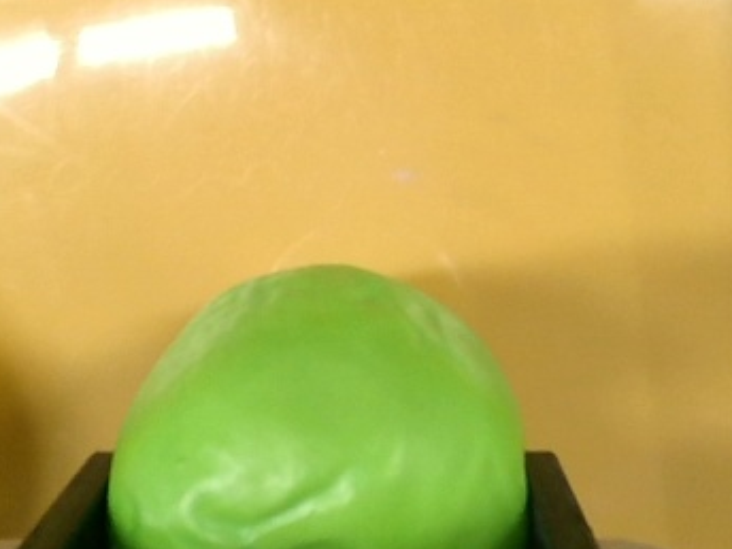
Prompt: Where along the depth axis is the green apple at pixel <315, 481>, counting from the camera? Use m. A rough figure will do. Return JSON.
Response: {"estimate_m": 0.13}

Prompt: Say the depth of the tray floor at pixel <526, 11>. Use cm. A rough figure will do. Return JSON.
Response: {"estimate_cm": 19}

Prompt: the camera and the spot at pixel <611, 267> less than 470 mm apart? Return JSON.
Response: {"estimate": true}

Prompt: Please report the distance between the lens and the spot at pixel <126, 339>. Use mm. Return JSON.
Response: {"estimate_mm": 208}

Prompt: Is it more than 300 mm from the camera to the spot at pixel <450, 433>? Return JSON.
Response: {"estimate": false}

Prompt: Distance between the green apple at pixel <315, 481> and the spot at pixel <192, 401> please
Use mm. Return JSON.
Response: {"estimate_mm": 26}

